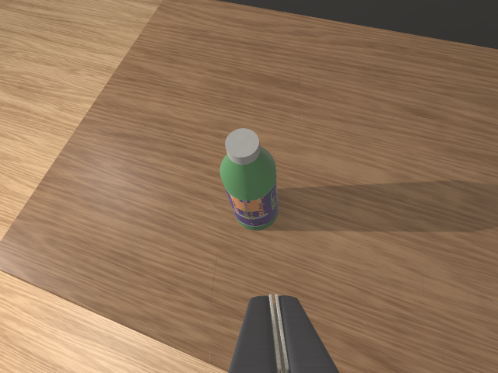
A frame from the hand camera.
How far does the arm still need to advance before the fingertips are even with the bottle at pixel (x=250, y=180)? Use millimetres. Approximately 215 millimetres
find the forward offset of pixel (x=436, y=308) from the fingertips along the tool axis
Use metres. Approximately 0.215 metres
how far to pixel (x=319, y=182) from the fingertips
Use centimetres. Approximately 35.4 centimetres
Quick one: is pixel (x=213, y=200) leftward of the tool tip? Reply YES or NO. YES
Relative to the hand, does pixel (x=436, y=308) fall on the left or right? Right
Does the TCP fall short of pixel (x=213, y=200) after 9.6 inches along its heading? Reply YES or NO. YES
